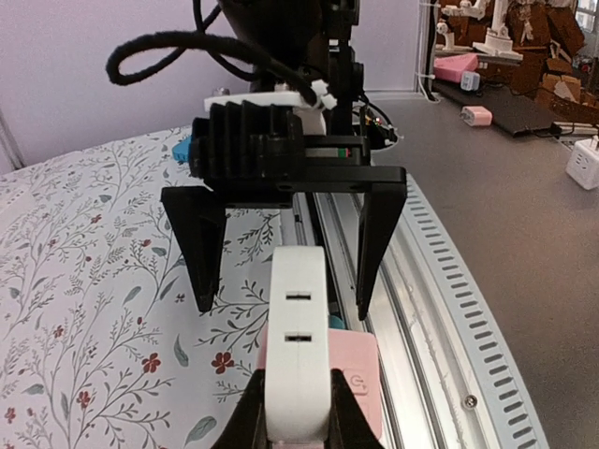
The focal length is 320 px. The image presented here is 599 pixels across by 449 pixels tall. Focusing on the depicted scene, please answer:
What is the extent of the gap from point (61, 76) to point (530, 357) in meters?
0.89

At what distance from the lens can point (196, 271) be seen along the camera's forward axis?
0.18m

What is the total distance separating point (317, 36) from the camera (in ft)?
0.64

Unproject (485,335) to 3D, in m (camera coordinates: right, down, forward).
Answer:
(0.156, 0.096, 0.222)

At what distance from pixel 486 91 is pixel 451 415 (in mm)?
696

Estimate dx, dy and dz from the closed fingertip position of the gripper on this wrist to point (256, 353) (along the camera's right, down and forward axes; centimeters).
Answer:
(-3.2, 5.2, 14.3)

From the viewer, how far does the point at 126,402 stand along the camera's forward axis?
201 mm

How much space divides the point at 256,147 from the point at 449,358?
0.718ft

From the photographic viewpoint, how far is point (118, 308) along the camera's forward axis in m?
0.27

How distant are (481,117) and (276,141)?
0.54 metres

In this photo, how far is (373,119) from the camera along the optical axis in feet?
1.64

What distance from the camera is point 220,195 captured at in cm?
21.3

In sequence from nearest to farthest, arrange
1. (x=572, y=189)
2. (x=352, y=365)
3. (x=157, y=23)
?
(x=352, y=365)
(x=572, y=189)
(x=157, y=23)

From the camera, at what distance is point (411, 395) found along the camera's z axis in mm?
198

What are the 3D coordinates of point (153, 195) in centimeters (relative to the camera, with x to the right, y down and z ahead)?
(-19.7, -3.3, 41.2)

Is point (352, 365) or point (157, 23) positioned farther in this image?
point (157, 23)

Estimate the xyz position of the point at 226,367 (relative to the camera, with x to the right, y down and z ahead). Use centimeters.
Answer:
(-5.4, 11.5, 22.7)

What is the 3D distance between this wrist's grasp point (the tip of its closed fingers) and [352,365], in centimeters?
5.0

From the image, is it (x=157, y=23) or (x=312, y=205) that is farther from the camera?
(x=157, y=23)

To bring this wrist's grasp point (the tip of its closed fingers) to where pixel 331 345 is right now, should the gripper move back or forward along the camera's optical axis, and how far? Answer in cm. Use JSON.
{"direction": "forward", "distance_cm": 4.9}

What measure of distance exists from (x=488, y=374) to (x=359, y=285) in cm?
14.0

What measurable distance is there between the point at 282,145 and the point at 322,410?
0.07 m

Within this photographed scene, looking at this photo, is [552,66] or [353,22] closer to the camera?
[353,22]

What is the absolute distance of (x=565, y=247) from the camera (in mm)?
278

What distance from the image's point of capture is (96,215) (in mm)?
389

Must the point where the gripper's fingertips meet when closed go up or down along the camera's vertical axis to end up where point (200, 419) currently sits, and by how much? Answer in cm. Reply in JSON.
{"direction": "down", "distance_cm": 9.2}

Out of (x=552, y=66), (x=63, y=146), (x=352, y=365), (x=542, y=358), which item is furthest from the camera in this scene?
(x=552, y=66)
